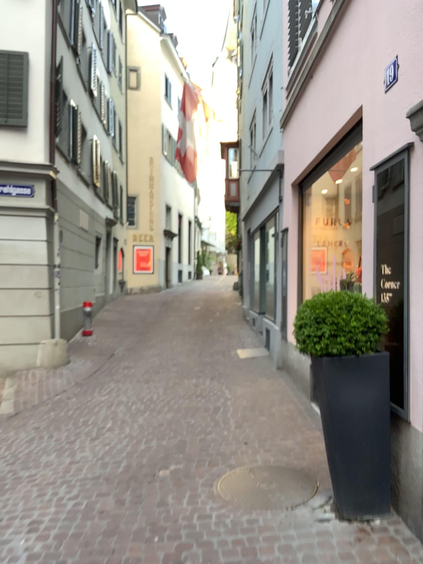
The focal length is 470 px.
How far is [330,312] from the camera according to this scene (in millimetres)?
2812

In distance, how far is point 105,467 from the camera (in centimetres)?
386

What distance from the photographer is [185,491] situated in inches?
131

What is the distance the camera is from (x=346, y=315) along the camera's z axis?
9.12 feet

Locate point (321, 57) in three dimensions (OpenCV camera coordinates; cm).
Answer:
(110, -217, 468)

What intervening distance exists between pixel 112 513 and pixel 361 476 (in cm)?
159

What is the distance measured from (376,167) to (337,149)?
4.40ft

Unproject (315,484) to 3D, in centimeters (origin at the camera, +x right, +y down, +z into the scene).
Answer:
(74, 148, 335)

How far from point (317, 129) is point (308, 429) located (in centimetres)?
295

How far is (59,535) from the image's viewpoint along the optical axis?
284 centimetres

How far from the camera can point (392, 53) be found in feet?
9.57

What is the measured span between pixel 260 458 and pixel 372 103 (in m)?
2.83

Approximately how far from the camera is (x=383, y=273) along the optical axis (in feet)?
9.86

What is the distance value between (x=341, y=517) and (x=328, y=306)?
49.8 inches

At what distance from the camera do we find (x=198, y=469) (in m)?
3.70

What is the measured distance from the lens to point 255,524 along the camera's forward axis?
2834 millimetres

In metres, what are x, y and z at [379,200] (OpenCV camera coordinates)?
(1.07, -0.48, 3.01)
